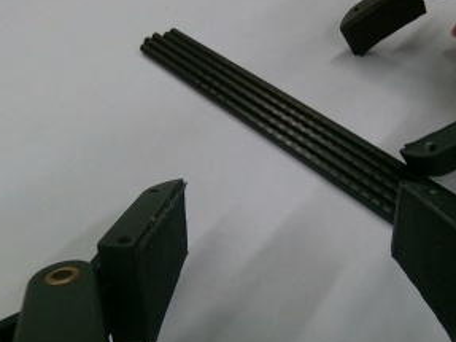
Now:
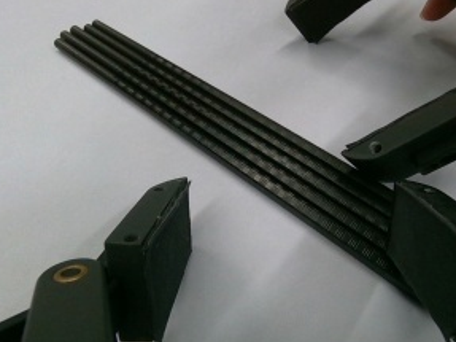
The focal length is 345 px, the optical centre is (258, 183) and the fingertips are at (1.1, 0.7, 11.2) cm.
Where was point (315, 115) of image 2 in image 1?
[366, 119]
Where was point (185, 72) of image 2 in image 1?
[256, 77]
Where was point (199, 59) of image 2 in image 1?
[263, 66]
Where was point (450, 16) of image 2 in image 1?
out of view
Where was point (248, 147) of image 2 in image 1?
[316, 143]
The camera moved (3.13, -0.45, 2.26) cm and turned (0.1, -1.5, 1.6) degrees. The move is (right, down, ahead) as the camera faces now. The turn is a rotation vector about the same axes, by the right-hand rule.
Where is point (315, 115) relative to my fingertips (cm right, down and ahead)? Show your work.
In image 1: (366, 119)
Lens distortion: small
With the camera's turn undone = (366, 119) rotated by (-0.1, 1.5, -1.6) degrees = (374, 116)
Shift in x = 374 - 315 = 59 px
Pixels from centre = 374 - 258 = 116 px
Depth = (focal length * move right - pixels from centre * move ahead) / shift = (345 * 3.13 - 116 * 2.26) / 59 = (1079.85 - 262.16) / 59 = 817.69 / 59 = 13.9 cm
Right of the camera = (x - centre x) * depth / focal length = (315 - 258) * 13.9 / 345 = 2.3 cm
Down from the camera = (y - centre y) * depth / focal length = (115 - 183) * 13.9 / 345 = -2.7 cm
From the fingertips = (right, down, depth) - fingertips = (2.3, -2.7, 13.9) - (1.1, 0.7, 11.2) = (1.2, -3.4, 2.7) cm
Between the fingers? no
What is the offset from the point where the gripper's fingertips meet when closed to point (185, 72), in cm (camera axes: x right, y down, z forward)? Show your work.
In image 1: (256, 77)
Lens distortion: small
With the camera's turn undone = (256, 77) rotated by (-0.1, 1.5, -1.6) degrees = (262, 78)
Shift in x = 262 - 185 = 77 px
Pixels from centre = 262 - 258 = 4 px
Depth = (focal length * move right - pixels from centre * move ahead) / shift = (345 * 3.13 - 4 * 2.26) / 77 = (1079.85 - 9.04) / 77 = 1070.81 / 77 = 13.9 cm
Right of the camera = (x - centre x) * depth / focal length = (185 - 258) * 13.9 / 345 = -2.9 cm
Down from the camera = (y - centre y) * depth / focal length = (72 - 183) * 13.9 / 345 = -4.5 cm
From the fingertips = (right, down, depth) - fingertips = (-2.9, -4.5, 13.9) - (1.1, 0.7, 11.2) = (-4.0, -5.2, 2.7) cm
Between the fingers? no
